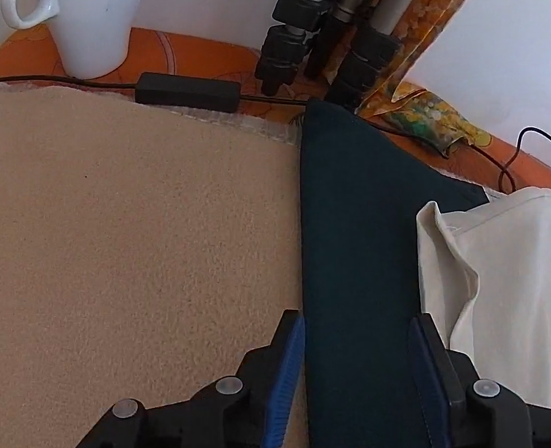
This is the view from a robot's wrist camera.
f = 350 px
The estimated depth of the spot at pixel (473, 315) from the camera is 16.5 cm.
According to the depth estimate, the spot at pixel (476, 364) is 15.2 cm from the camera.
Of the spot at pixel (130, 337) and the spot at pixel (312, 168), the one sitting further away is the spot at pixel (312, 168).
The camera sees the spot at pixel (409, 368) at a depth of 14.6 cm.
